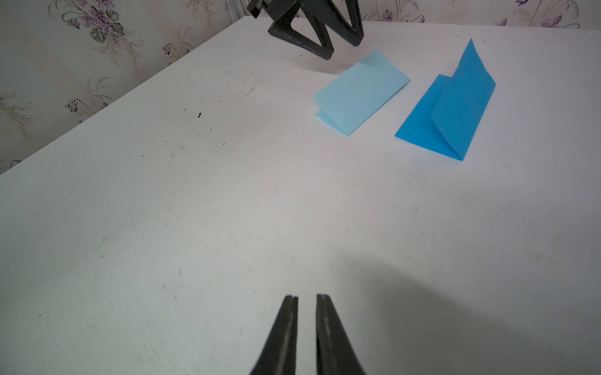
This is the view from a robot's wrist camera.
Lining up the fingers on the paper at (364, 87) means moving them 0.07 meters right and 0.07 meters up.
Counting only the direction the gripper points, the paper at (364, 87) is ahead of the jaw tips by 0.21 meters.
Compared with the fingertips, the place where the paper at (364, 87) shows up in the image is higher.
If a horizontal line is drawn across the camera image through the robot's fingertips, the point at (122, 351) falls below it.
